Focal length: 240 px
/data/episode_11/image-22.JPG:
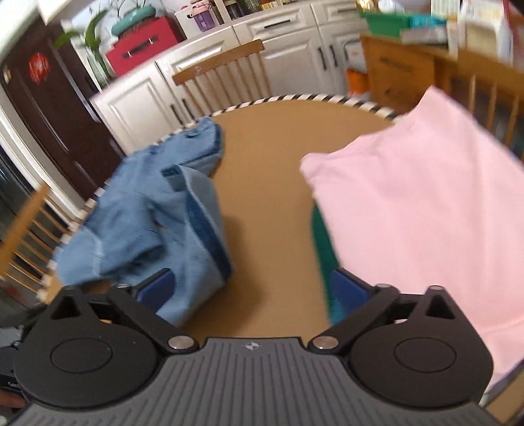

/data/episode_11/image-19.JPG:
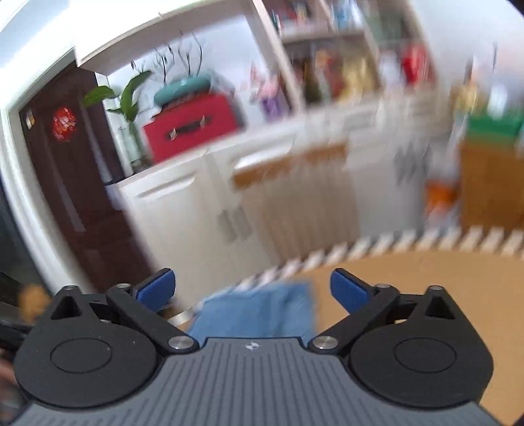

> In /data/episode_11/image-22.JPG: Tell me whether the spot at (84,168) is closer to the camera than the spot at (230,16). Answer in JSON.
{"result": false}
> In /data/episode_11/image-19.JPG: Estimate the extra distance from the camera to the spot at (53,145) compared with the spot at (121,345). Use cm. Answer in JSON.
{"result_cm": 117.5}
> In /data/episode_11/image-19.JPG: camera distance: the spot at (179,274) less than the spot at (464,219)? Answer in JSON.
{"result": false}
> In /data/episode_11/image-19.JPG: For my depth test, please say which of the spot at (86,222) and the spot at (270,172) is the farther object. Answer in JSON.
{"result": "spot at (86,222)"}
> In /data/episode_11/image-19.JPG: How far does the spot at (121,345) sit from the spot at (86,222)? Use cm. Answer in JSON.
{"result_cm": 182.9}
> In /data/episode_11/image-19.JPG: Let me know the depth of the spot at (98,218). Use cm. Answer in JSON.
{"result_cm": 144.0}
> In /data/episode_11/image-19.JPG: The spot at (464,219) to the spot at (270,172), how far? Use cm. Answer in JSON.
{"result_cm": 81.1}
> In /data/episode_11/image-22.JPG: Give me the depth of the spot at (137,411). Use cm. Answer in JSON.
{"result_cm": 3.2}
